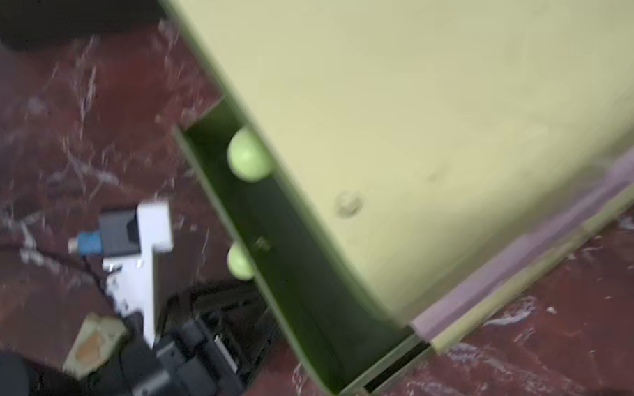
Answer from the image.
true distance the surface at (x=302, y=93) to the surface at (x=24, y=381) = 208 millimetres.
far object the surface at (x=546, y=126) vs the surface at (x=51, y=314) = The surface at (x=51, y=314).
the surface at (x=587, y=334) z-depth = 322 millimetres.
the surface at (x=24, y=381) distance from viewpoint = 245 millimetres.
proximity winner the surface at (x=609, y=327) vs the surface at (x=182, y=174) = The surface at (x=609, y=327).
